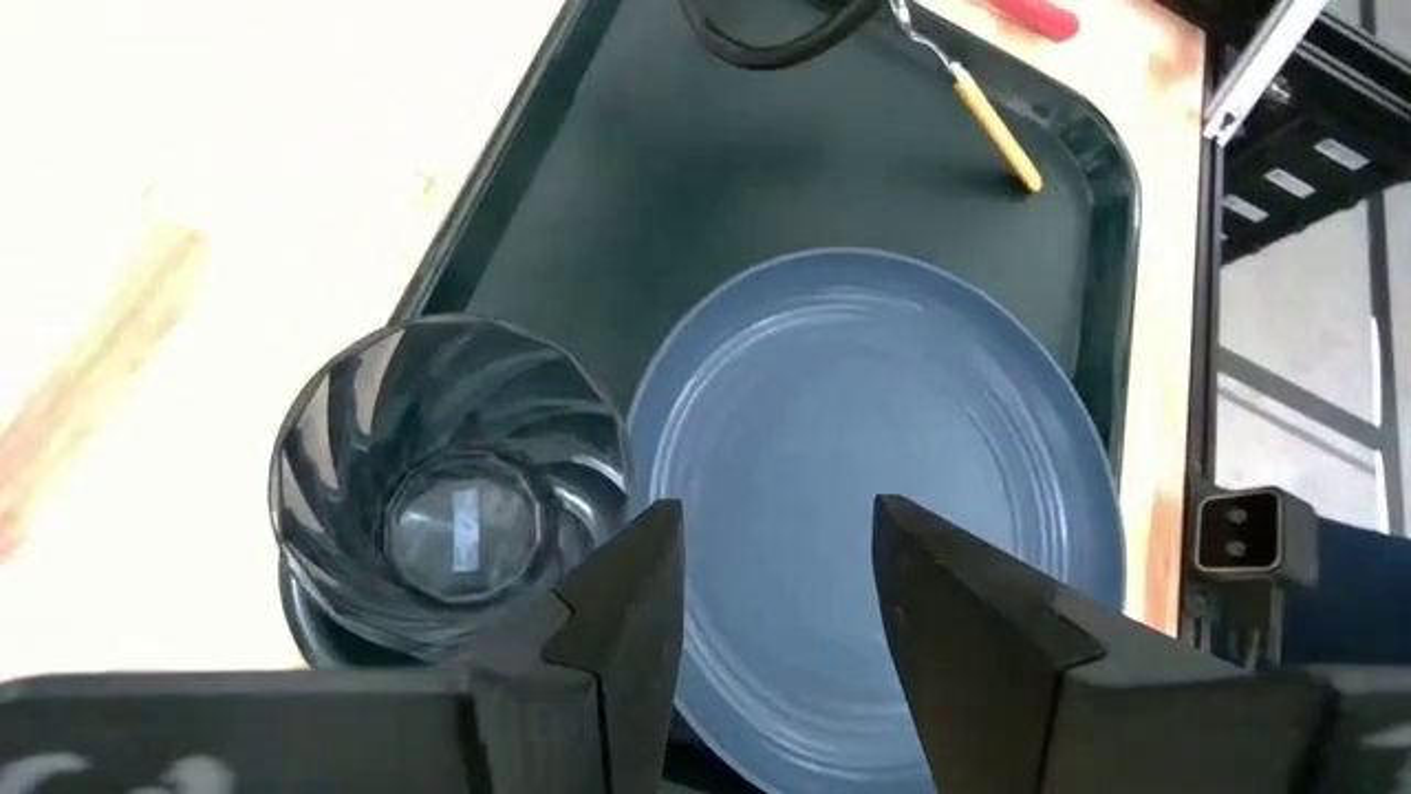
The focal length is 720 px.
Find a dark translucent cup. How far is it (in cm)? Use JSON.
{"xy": [400, 528], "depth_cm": 26.9}
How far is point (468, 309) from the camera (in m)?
0.314
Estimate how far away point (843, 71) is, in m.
0.429
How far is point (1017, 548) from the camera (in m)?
0.351
